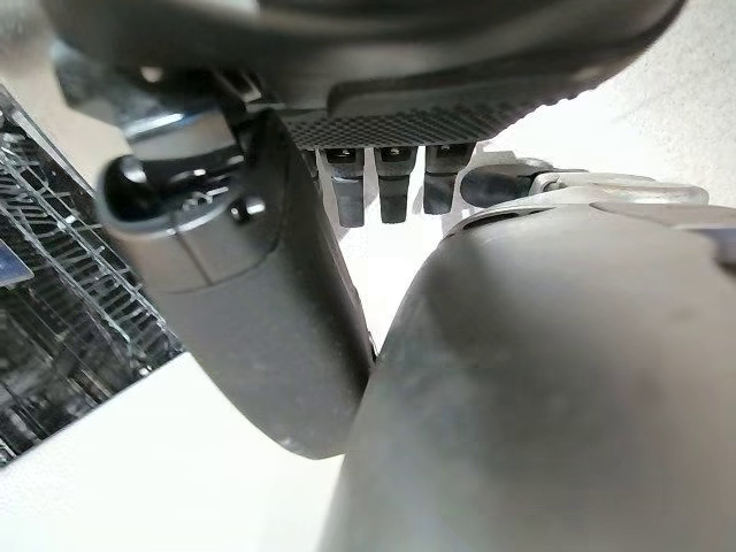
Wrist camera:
- Estimate how far the spot at pixel (713, 130) lies from the spot at pixel (296, 132) in the physical scene.
- 73.8 centimeters
- Estimate how far the spot at pixel (513, 381) lies from the spot at pixel (466, 511) in the physical scene.
- 2.3 centimeters
- Estimate how far the spot at pixel (343, 176) lies from the spot at pixel (177, 87) in the physical scene.
- 11.6 centimeters
